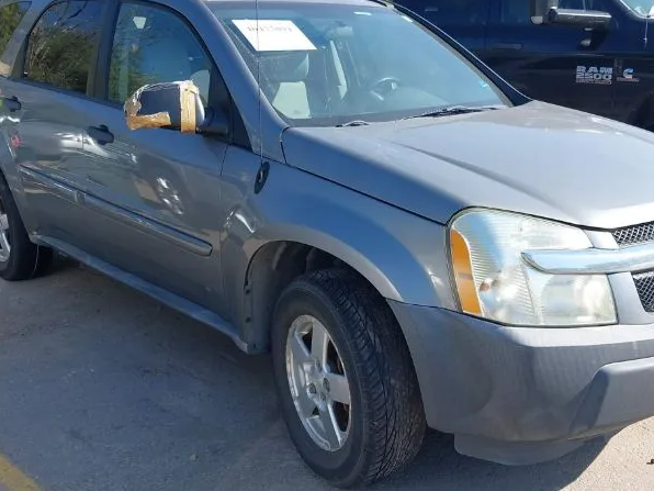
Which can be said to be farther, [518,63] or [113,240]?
[518,63]

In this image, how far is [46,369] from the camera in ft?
13.7

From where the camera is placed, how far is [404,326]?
8.69 ft

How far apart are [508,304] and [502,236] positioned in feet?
0.69

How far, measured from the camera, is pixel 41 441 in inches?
137

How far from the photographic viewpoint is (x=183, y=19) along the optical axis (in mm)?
3723

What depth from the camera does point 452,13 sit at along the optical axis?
24.5 ft

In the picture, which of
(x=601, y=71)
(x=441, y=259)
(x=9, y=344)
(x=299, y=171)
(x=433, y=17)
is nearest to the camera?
(x=441, y=259)

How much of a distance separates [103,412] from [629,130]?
2.61 meters

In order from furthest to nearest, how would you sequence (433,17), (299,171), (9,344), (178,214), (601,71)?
(433,17) → (601,71) → (9,344) → (178,214) → (299,171)

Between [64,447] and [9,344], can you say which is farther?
[9,344]

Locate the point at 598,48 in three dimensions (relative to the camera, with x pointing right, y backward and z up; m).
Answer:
(2.13, -6.39, 1.54)

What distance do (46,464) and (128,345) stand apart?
1.16 m

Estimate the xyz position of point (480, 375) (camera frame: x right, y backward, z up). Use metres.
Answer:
(0.47, -2.53, -0.40)

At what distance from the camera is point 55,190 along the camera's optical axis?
15.1 ft

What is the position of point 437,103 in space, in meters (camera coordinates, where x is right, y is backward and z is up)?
(0.50, -3.73, 0.64)

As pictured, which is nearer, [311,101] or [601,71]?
[311,101]

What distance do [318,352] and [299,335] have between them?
14 centimetres

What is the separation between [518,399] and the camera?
8.22ft

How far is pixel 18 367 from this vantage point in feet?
13.8

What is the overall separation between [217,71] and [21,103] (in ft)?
6.40

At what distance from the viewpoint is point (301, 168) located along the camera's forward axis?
306cm

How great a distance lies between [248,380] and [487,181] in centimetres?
179
